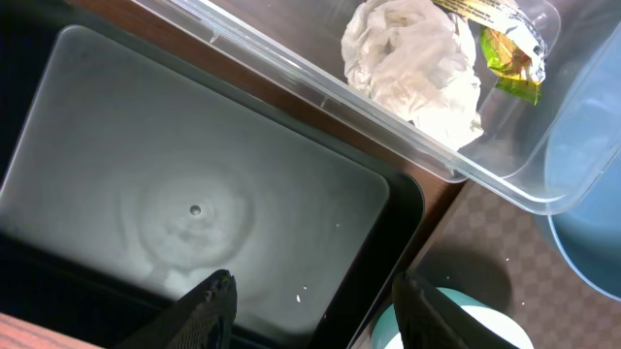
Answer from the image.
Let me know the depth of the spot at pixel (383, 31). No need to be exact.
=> 18 centimetres, roughly.
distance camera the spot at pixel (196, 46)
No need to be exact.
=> About 21 centimetres.
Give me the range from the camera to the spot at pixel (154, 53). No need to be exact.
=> 21 centimetres.
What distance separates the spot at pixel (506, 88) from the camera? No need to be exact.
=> I'd say 20 centimetres.
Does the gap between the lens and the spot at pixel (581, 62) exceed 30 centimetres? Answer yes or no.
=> No
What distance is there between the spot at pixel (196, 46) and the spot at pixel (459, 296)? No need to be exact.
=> That's roughly 26 centimetres.
